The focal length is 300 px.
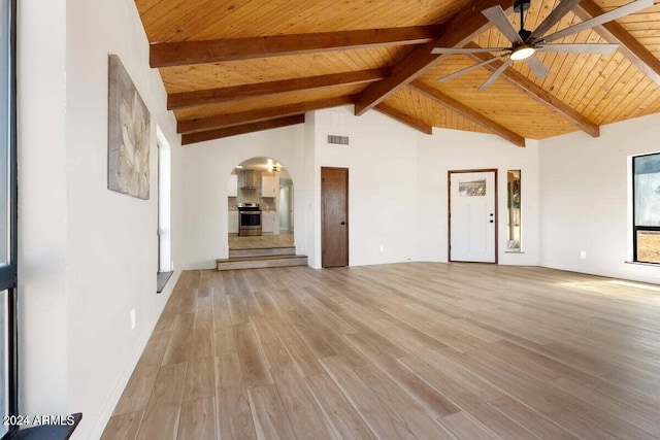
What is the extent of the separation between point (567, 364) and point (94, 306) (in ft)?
10.2

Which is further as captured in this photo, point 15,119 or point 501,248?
point 501,248

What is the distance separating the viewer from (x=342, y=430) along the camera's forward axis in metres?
1.55

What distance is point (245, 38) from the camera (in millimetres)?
3195

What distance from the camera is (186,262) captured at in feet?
20.3

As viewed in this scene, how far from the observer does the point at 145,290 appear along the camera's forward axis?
2.69 metres

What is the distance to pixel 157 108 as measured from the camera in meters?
3.33

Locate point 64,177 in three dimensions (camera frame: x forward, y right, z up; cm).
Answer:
(121, -107, 17)

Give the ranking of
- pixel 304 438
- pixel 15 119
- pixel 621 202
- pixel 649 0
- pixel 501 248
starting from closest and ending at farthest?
pixel 15 119
pixel 304 438
pixel 649 0
pixel 621 202
pixel 501 248

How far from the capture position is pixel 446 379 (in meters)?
2.03

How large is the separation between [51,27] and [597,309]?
204 inches

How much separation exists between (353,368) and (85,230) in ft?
6.04

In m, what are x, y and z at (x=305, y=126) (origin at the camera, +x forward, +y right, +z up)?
(6.86, -0.55, 2.14)

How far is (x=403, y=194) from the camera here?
23.3 feet

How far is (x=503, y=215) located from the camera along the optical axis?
6730 millimetres

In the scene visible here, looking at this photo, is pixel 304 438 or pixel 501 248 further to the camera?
pixel 501 248

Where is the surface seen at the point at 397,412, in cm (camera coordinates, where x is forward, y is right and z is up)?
(169, 38, -108)

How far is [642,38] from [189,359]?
5749mm

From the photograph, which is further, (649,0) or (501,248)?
(501,248)

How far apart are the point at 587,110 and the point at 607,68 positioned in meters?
1.26

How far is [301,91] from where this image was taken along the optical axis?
475cm

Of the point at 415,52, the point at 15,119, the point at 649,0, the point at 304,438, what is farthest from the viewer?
the point at 415,52

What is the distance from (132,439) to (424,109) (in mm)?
6770
